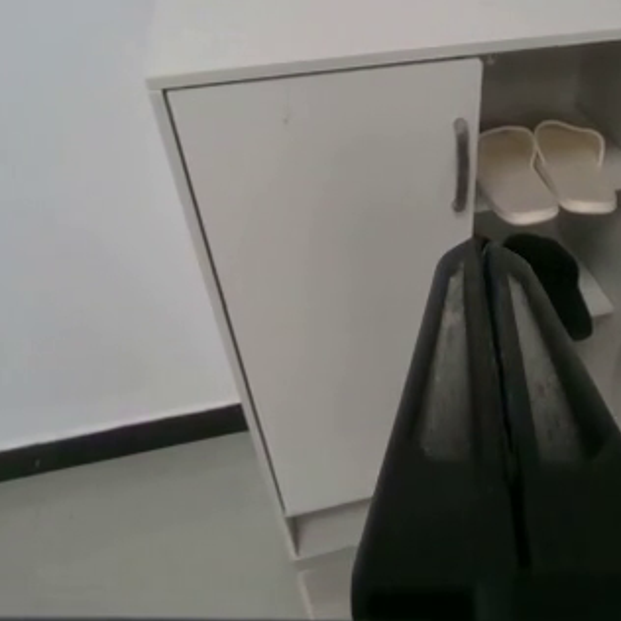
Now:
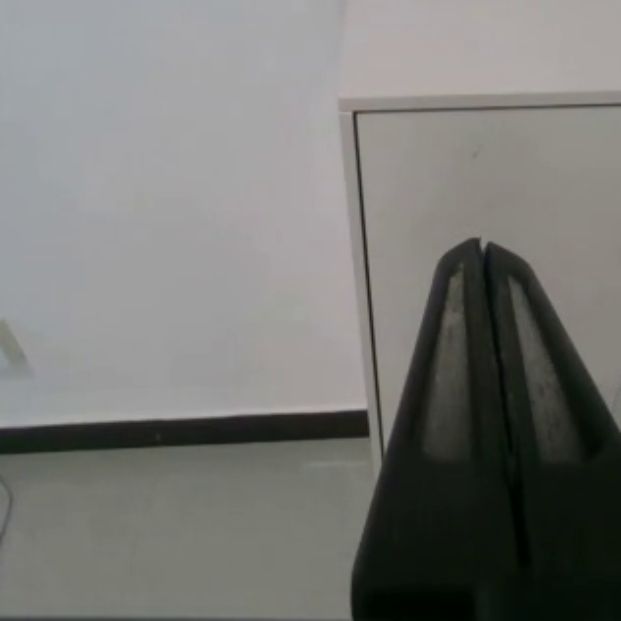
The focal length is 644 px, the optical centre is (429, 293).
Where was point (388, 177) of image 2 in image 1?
[207, 149]
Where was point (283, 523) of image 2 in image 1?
[181, 525]
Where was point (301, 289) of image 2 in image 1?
[164, 288]
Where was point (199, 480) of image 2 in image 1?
[87, 499]
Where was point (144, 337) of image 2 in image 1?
[4, 359]
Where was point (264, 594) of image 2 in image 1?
[169, 596]
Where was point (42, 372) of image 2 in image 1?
out of view
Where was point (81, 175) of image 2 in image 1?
out of view
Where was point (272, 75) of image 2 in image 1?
[97, 74]
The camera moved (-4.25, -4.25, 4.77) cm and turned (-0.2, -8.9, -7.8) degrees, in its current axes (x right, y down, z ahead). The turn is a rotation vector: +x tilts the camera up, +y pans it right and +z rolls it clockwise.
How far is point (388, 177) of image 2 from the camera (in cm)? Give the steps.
In image 1: (207, 149)
Lens distortion: small
Without the rotation = (207, 149) rotated by (0.2, 8.9, 7.8) degrees = (334, 131)
Shift in x = 334 − 388 = -54 px
Pixels from centre = 334 − 429 = -95 px
Depth = (focal length × move right − pixels from centre × move ahead) / shift = (644 × (-4.25) − (-95) × 4.77) / (-54) = (-2737 − (-453.15)) / (-54) = -2283.85 / (-54) = 42.3 cm
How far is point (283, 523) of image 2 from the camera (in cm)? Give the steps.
In image 1: (181, 525)
Lens distortion: small
Without the rotation = (181, 525) rotated by (0.2, 8.9, 7.8) degrees = (263, 484)
Shift in y = 484 − 523 = -39 px
Pixels from centre = 484 − 293 = 191 px
Depth = (focal length × move down − pixels from centre × move ahead) / shift = (644 × (-4.25) − 191 × 4.77) / (-39) = (-2737 − 911.07) / (-39) = -3648.07 / (-39) = 93.5 cm
